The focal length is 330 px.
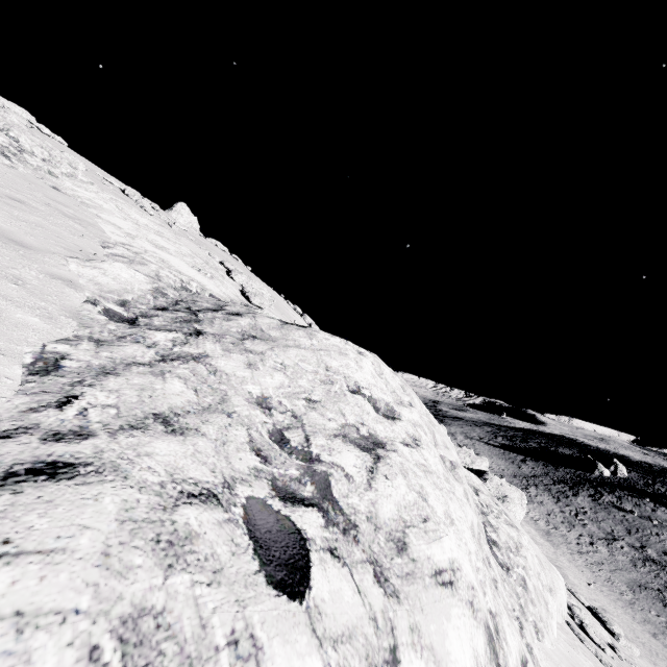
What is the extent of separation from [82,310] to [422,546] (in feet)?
19.2

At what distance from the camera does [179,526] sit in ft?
8.34

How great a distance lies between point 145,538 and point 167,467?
758 mm

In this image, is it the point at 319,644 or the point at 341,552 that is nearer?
the point at 319,644

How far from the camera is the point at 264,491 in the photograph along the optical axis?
144 inches

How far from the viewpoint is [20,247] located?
223 inches

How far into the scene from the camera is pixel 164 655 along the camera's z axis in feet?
6.19

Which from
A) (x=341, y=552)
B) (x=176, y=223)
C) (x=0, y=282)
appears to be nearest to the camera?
(x=341, y=552)

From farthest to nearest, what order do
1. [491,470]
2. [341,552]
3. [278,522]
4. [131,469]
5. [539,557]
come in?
1. [491,470]
2. [539,557]
3. [341,552]
4. [278,522]
5. [131,469]

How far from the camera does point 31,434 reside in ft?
9.02

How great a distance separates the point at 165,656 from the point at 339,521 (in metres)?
2.34

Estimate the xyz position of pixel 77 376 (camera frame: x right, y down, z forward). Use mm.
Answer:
(-2738, 463, 3568)

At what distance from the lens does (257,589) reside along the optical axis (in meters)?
2.56

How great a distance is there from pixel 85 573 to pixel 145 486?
0.76 meters

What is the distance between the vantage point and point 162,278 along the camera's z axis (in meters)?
8.45

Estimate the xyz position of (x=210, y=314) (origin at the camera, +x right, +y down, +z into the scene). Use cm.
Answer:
(-248, -39, 670)

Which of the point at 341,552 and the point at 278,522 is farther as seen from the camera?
the point at 341,552

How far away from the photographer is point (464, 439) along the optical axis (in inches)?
2527

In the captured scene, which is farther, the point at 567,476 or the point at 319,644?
the point at 567,476

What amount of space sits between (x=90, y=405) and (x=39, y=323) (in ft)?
6.08

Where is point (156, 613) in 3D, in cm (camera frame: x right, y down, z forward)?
(-107, 169, 202)

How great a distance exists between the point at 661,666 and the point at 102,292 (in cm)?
2767

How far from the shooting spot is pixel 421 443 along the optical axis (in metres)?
6.31
